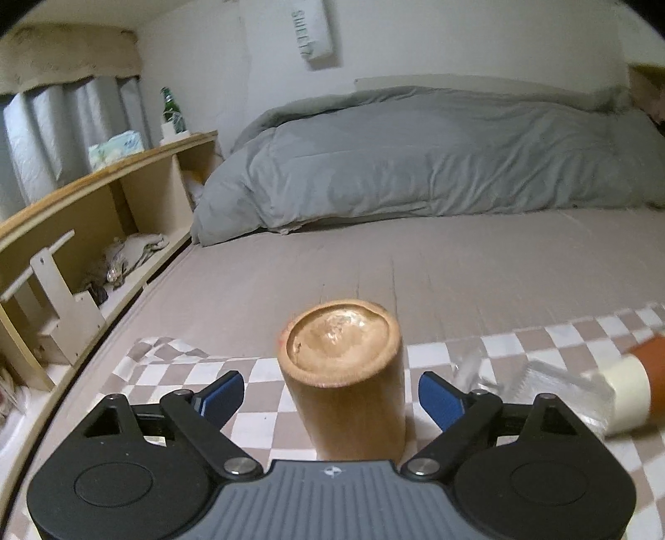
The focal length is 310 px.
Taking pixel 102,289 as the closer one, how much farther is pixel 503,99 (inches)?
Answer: 7.6 in
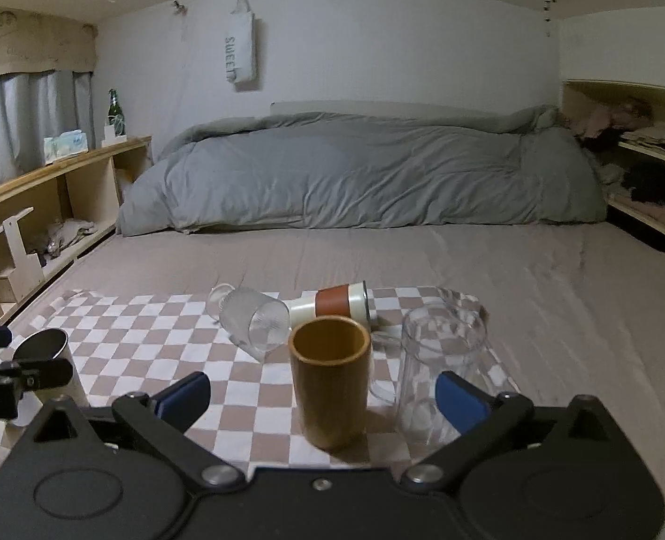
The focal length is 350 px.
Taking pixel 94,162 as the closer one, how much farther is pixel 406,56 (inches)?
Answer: 8.1 in
